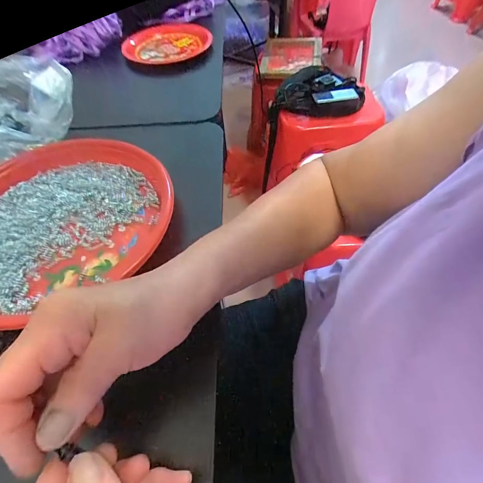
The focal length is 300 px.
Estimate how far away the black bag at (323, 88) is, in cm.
94.7
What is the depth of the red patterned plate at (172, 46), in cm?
56.0
